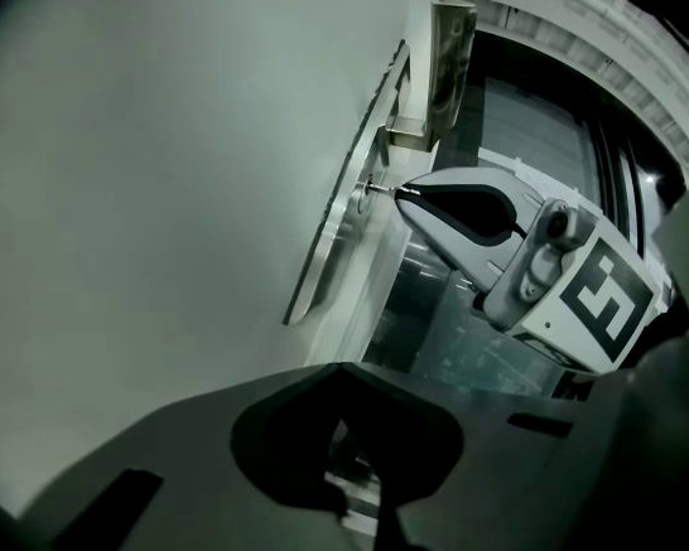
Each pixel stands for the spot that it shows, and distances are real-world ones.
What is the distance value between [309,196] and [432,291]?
0.547m

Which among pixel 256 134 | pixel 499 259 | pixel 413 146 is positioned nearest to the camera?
pixel 256 134

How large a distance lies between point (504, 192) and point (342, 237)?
13.9 centimetres

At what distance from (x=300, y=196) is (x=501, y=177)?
160 millimetres

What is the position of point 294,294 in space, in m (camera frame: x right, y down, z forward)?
(-0.037, 0.014, 0.138)

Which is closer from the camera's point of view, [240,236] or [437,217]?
[240,236]

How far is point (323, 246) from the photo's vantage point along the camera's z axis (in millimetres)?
139

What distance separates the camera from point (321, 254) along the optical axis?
5.47 inches

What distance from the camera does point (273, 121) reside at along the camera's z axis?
63 millimetres

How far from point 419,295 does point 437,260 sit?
123 mm

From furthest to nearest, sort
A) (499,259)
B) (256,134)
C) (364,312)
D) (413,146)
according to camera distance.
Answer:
(364,312) > (413,146) > (499,259) > (256,134)

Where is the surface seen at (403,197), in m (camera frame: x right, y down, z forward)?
(0.049, -0.066, 0.150)

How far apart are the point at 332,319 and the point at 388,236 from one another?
0.399ft

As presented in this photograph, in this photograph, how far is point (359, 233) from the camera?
193mm

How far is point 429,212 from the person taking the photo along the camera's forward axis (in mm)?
141

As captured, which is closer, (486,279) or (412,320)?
(486,279)

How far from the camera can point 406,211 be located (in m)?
0.149

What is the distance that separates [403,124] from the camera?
14.5cm

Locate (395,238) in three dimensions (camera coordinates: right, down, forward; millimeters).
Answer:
(69, -50, 252)

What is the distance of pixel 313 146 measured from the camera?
94 millimetres

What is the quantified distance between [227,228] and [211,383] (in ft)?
0.273

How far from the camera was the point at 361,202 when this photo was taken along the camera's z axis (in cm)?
16.2

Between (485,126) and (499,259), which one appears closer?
(499,259)
